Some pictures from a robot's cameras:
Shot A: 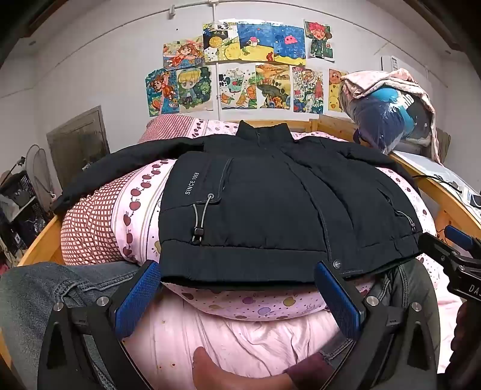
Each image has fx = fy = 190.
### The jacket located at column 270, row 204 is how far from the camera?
From where the picture was taken, the jacket located at column 270, row 204 is about 246 mm away.

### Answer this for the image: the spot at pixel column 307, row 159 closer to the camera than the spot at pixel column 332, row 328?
no

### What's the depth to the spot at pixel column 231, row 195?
From where the picture was taken, the spot at pixel column 231, row 195 is about 250 mm away.

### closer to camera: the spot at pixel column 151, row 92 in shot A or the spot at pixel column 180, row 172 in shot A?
Between the spot at pixel column 151, row 92 in shot A and the spot at pixel column 180, row 172 in shot A, the one closer to the camera is the spot at pixel column 180, row 172 in shot A.

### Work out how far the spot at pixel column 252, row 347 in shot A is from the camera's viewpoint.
The depth at the spot at pixel column 252, row 347 in shot A is 266 mm.

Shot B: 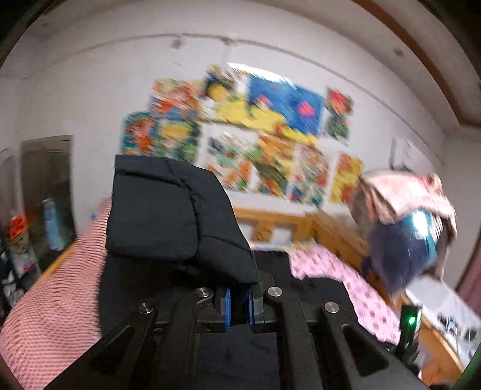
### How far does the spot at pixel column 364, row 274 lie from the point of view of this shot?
Along the camera's viewing axis, the spot at pixel column 364, row 274 is 553 mm out.

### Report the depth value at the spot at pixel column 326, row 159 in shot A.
The spot at pixel column 326, row 159 in shot A sits 478 mm from the camera.

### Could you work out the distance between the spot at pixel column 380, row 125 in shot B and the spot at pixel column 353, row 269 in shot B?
The distance separating the spot at pixel column 380, row 125 in shot B and the spot at pixel column 353, row 269 in shot B is roughly 1149 mm.

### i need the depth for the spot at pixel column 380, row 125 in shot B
The range from the camera to the spot at pixel column 380, row 125 in shot B is 1022 mm.

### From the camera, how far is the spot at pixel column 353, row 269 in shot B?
The depth of the spot at pixel column 353, row 269 in shot B is 696 mm.

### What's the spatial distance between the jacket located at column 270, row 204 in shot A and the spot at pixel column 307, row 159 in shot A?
The direct distance between the jacket located at column 270, row 204 in shot A and the spot at pixel column 307, row 159 in shot A works out to 295 mm.

